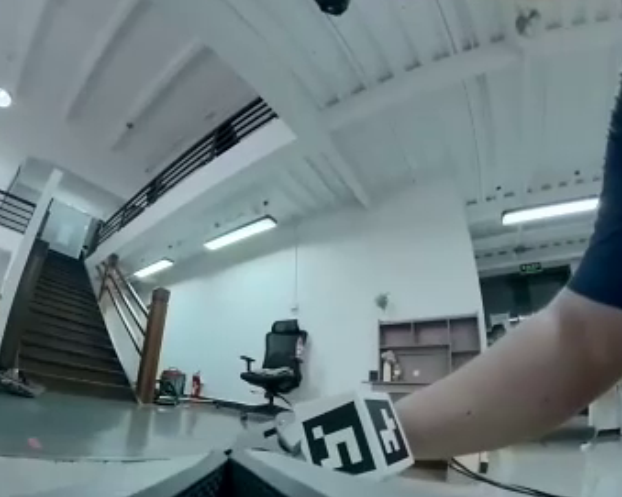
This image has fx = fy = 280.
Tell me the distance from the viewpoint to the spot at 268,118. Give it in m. 3.428
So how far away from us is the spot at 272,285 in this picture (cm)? 376.1
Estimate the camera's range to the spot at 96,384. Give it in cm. 196.1
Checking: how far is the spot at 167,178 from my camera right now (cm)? 461.6
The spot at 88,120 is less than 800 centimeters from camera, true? Yes.
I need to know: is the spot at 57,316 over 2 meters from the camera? Yes.
